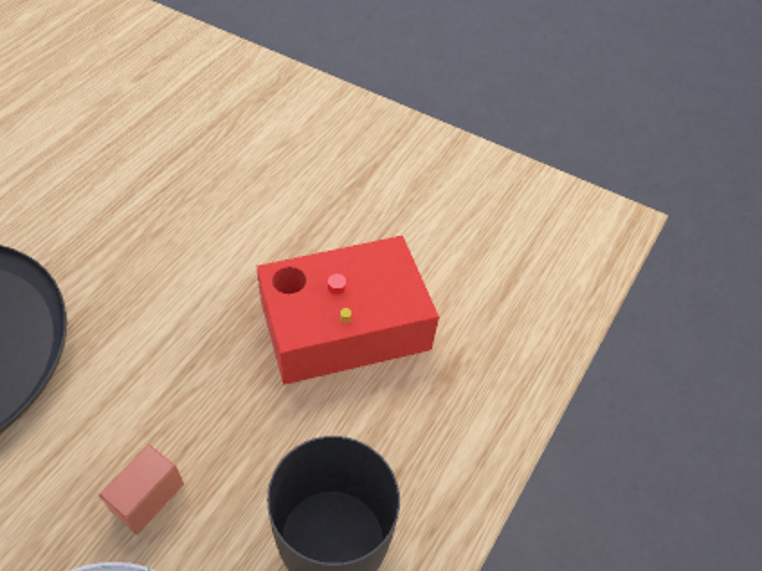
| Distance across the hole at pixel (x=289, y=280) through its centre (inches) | 1.1 |
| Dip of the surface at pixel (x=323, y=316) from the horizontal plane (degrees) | 0 |
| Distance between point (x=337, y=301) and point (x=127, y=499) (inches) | 8.5 |
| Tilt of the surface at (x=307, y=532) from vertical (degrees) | 90 |
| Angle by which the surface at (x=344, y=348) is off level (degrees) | 89 |
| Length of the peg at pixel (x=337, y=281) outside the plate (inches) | 0.3 |
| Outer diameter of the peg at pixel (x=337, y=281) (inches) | 0.6 |
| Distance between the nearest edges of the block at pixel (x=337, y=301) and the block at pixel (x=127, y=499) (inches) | 4.3 |
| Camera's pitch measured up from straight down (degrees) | 37 |
